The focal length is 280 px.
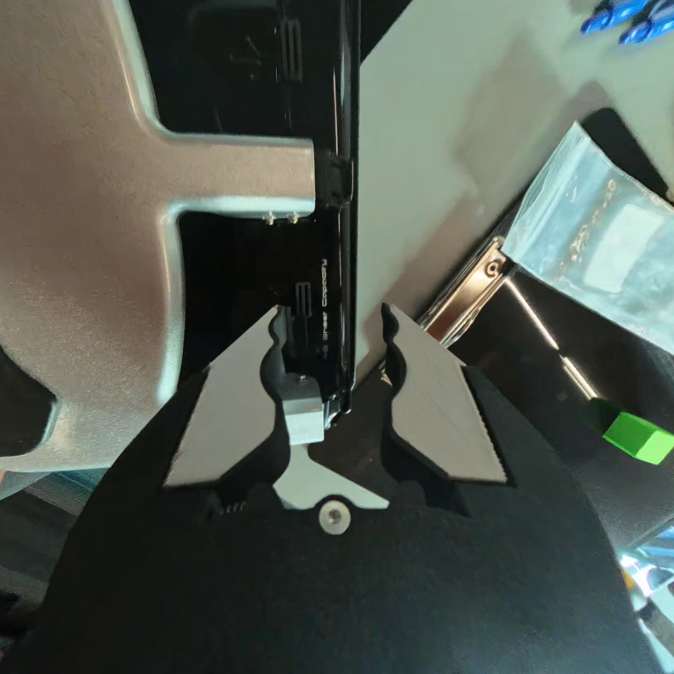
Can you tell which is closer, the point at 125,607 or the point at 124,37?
the point at 125,607

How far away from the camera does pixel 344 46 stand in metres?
0.128

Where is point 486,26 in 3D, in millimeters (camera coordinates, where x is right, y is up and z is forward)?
(78, 162, 148)

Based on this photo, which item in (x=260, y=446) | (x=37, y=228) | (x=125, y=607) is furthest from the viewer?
(x=37, y=228)

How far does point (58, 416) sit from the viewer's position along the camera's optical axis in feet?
0.370

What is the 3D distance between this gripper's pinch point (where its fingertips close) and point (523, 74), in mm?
166

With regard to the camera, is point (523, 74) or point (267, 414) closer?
point (267, 414)

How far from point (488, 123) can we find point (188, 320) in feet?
0.676

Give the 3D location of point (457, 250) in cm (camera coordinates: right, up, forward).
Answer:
(7.9, 5.7, 18.4)

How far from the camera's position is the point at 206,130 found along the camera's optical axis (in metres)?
0.133

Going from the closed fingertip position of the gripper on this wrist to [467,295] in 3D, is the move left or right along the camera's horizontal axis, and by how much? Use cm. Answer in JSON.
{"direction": "right", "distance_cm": 8.7}

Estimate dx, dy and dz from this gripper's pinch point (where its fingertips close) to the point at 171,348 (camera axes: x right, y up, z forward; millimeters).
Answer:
(-67, -19, -37)

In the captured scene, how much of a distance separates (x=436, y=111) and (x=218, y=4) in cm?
11.4

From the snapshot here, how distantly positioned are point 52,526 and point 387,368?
72.49 inches

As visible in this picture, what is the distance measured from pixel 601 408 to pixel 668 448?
0.154ft

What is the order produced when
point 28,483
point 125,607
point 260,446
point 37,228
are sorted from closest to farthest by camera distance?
1. point 125,607
2. point 260,446
3. point 37,228
4. point 28,483

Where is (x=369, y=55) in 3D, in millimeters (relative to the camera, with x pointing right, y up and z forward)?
(17, 147, 148)

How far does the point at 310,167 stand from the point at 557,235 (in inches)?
6.39

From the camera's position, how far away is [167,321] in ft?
0.367

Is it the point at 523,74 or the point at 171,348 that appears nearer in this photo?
the point at 171,348

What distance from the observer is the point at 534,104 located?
6.33 inches

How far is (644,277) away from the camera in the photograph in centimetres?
19.3

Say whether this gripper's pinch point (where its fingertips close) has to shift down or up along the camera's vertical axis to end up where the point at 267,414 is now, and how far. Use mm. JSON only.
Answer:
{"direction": "down", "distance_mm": 35}

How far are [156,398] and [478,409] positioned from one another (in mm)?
123

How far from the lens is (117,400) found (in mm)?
116

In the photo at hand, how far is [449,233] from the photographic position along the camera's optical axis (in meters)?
0.181

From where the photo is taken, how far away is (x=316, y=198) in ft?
0.366
